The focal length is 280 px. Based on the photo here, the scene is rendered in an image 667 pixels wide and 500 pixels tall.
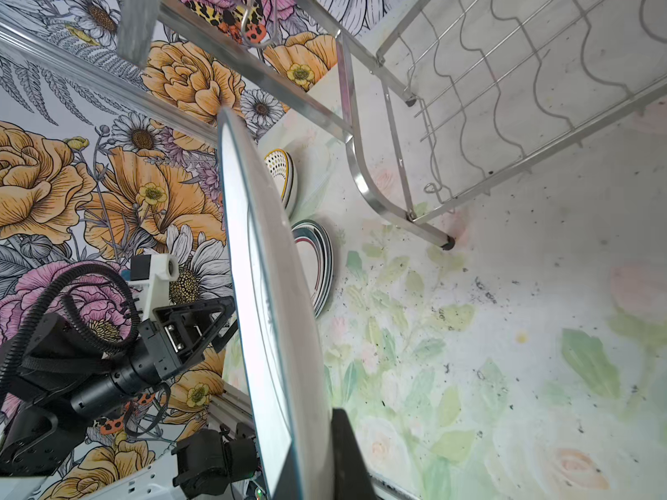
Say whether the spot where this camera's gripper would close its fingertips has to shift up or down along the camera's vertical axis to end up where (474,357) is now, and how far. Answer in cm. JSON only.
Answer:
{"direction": "down", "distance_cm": 4.9}

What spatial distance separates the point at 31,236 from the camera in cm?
59.5

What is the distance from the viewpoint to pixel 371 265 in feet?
1.403

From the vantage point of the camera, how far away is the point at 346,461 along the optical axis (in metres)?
0.068

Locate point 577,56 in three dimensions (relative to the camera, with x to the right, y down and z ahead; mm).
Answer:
(234, -173, 289)

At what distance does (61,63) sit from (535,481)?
3.578ft

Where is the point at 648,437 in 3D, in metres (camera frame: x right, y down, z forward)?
(0.219, 0.122, 0.197)

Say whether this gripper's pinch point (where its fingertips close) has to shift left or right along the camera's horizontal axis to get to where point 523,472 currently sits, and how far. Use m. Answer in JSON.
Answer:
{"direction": "right", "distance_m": 0.169}

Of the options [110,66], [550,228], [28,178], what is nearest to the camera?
[550,228]

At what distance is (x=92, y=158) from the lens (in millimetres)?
691

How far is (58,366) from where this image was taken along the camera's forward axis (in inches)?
9.92

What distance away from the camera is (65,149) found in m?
0.660

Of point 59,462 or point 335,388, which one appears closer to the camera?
point 59,462

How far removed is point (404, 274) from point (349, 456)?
0.323 meters

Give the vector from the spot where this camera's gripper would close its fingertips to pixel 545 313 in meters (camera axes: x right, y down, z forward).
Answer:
(0.195, -0.001, 0.165)

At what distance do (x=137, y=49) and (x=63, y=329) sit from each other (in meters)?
0.271

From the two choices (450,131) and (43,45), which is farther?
(43,45)

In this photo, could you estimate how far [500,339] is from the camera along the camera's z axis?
0.277 meters

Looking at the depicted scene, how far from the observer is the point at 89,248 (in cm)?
65.6

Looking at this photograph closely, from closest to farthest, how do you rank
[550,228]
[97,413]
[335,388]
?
[550,228]
[97,413]
[335,388]

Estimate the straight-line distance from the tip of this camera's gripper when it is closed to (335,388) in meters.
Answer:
0.362

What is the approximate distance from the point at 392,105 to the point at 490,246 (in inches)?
11.12

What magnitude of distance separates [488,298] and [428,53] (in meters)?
0.353

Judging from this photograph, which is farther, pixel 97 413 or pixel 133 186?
pixel 133 186

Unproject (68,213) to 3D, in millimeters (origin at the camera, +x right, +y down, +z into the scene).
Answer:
(-626, -81, 642)

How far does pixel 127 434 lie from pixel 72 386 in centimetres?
52.2

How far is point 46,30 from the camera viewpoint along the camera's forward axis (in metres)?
0.624
